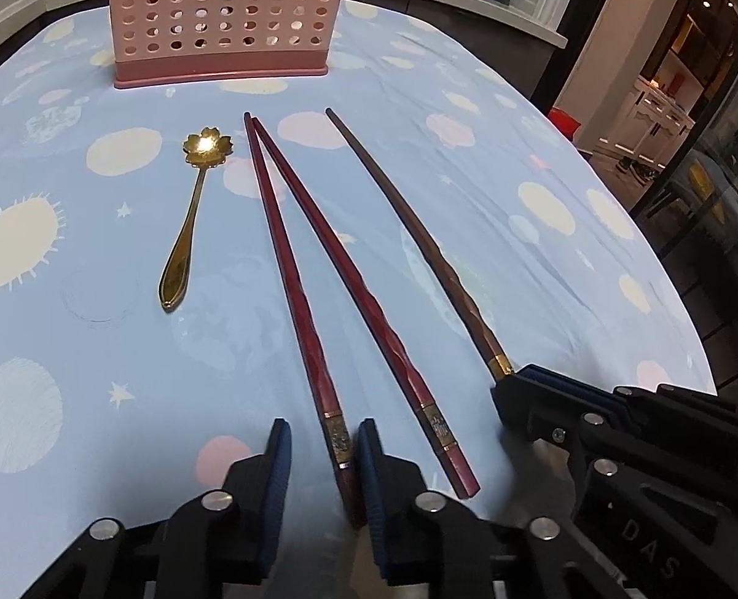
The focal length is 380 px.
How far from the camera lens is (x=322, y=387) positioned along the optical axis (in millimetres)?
132

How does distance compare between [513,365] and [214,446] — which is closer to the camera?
[214,446]

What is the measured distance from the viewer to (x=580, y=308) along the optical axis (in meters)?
0.201

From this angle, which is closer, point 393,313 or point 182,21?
point 393,313

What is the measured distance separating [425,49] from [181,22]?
0.328m

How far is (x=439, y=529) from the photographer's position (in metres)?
0.067

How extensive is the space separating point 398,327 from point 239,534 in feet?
0.353

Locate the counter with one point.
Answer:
(477, 6)

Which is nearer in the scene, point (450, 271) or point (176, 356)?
point (176, 356)

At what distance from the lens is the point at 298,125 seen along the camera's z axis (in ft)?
0.745

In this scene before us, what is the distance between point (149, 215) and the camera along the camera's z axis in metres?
0.157

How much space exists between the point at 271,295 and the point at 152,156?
12.1 centimetres

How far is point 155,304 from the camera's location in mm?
133

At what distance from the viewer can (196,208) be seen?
6.55 inches

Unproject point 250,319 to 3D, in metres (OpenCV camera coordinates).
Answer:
(-0.046, 0.008, 0.141)

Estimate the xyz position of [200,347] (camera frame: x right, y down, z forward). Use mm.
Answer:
(-62, 17, 129)

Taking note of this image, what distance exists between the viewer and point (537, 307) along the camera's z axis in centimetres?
18.9

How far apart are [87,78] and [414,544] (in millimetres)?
391
